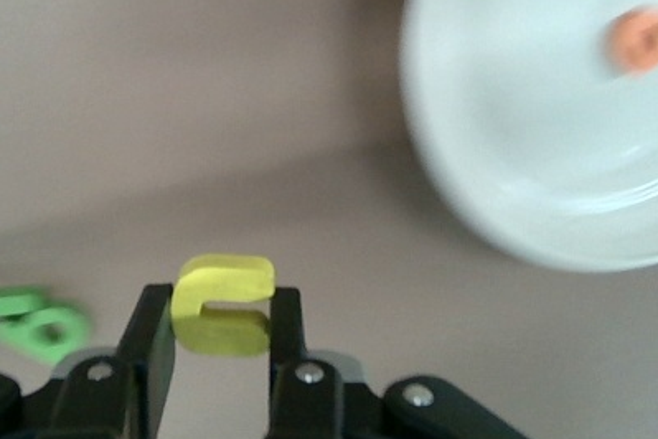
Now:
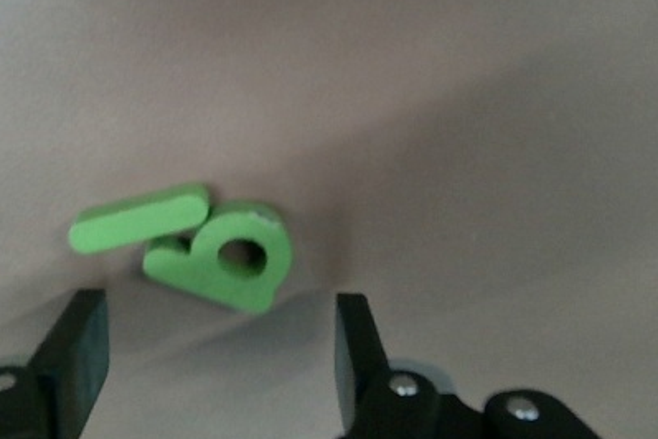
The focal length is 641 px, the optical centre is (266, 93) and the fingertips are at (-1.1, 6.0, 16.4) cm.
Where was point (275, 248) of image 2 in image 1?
[74, 330]
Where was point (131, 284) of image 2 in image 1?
out of view
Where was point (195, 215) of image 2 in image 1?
[29, 306]
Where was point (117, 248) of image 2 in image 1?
out of view
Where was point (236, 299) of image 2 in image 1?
[43, 357]
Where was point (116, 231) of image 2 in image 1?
out of view
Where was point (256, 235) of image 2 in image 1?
[65, 322]
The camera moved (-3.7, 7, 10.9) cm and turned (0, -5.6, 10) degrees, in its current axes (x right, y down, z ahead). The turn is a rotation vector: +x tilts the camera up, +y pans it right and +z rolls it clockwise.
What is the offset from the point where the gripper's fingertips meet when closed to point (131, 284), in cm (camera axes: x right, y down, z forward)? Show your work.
Match in image 1: out of view, so can't triangulate
Estimated depth ≈ 15.7 cm
Right of the camera = (x - centre x) · depth / focal length = (131 - 266) · 15.7 / 641 = -3.3 cm
Down from the camera = (y - centre y) · depth / focal length = (284 - 93) · 15.7 / 641 = 4.7 cm
From the fingertips = (right, down, depth) - fingertips = (-3.3, 4.7, 15.7) - (-1.1, 6.0, 16.4) = (-2.2, -1.3, -0.7) cm
Between the fingers? maybe
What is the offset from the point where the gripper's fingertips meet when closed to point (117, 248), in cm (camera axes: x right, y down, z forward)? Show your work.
Match in image 1: out of view, so can't triangulate
Estimated depth ≈ 15.4 cm
Right of the camera = (x - centre x) · depth / focal length = (117 - 266) · 15.4 / 641 = -3.6 cm
Down from the camera = (y - centre y) · depth / focal length = (248 - 93) · 15.4 / 641 = 3.7 cm
From the fingertips = (right, down, depth) - fingertips = (-3.6, 3.7, 15.4) - (-1.1, 6.0, 16.4) = (-2.5, -2.3, -1.0) cm
Between the fingers? no
